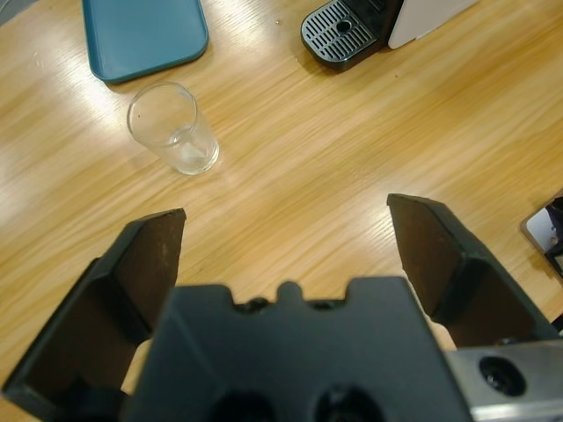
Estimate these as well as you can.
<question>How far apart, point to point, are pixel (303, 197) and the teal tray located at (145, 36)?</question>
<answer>Roughly 33cm in a straight line.</answer>
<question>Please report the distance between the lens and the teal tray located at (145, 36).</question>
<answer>37cm.</answer>
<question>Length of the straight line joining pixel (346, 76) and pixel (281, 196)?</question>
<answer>About 19cm apart.</answer>
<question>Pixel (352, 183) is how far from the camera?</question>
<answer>33cm from the camera.</answer>
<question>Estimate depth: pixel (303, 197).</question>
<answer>It's roughly 33cm from the lens.</answer>
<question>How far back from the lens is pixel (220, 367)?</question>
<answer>I'd estimate 4cm.</answer>
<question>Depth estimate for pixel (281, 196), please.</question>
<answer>Approximately 33cm.</answer>
